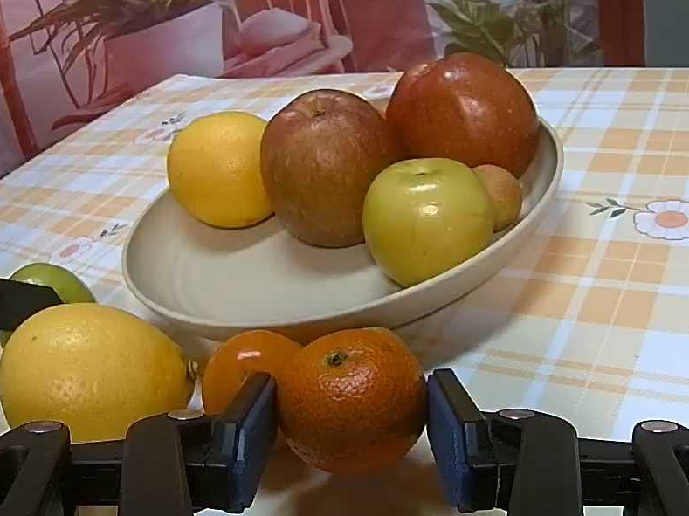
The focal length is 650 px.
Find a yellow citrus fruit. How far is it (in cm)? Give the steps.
Pixel: (214, 155)
Edges: (214, 113), (223, 227)
Size in the image = √((223 - 214)² + (227 - 113)²) = 114 px
Physical size ≈ 5.6 cm
Distance = focal length · physical size / size in the image = 650 · 5.6 / 114 = 31.9 cm
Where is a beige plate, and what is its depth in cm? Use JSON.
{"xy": [214, 282], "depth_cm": 28.3}
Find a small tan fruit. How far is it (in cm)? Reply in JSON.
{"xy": [505, 191], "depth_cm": 24.2}
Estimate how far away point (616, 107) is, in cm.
34.3
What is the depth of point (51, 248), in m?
0.375
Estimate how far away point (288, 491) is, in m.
0.178
